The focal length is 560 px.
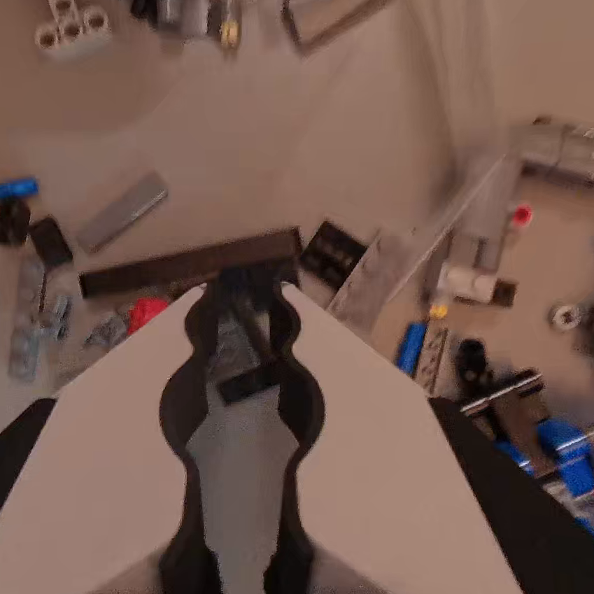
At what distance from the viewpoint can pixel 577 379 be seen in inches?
7.39

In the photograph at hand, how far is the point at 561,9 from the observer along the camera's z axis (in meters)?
0.189

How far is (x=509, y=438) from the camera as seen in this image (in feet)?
0.560

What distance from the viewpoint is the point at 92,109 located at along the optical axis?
180 millimetres

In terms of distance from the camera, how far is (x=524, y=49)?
0.188 m
